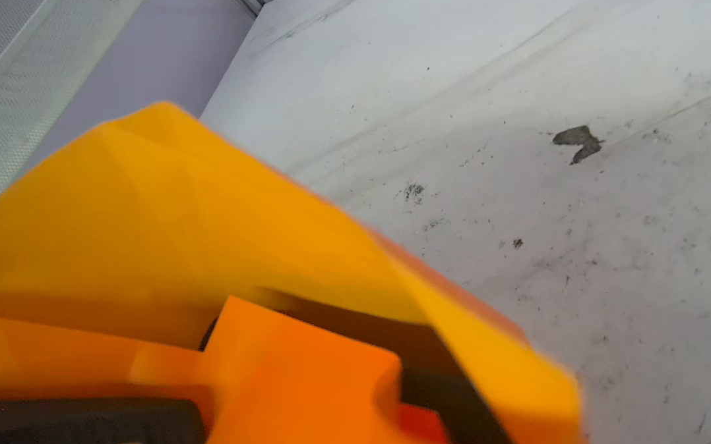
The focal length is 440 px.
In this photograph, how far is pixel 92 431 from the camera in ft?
0.429

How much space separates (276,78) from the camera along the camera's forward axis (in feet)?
1.875

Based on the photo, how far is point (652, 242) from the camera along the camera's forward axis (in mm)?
204

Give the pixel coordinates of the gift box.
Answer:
(434, 383)

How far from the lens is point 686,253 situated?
0.192 metres

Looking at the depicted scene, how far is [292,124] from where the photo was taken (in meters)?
0.492

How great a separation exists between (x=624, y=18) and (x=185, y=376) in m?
0.324

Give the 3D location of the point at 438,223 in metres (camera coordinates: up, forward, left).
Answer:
(-0.001, 0.302, -0.059)

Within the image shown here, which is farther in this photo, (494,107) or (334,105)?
(334,105)

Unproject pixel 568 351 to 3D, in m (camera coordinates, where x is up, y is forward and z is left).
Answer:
(-0.062, 0.207, -0.108)

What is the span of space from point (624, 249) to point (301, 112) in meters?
0.363

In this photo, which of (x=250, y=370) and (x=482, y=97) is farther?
(x=482, y=97)

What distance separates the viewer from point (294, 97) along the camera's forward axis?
0.518 meters

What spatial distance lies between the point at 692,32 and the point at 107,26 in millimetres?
527

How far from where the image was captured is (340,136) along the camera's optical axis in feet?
1.400

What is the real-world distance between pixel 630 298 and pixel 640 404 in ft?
0.158

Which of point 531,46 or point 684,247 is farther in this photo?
point 531,46

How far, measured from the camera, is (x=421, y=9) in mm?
446
